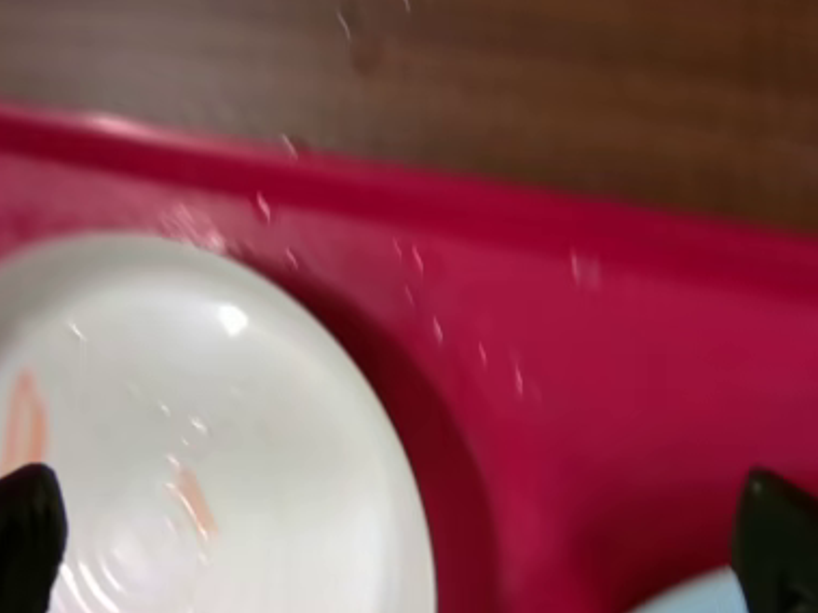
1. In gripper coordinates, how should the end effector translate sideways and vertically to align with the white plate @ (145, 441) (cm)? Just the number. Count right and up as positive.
(-8, -7)
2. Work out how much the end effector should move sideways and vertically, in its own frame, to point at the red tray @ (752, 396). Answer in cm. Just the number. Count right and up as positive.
(9, -4)
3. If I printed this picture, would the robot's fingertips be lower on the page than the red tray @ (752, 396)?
yes
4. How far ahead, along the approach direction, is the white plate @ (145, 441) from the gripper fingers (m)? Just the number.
0.10
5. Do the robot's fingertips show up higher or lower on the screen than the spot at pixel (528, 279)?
lower
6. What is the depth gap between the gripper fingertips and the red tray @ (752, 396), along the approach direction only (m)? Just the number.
0.07
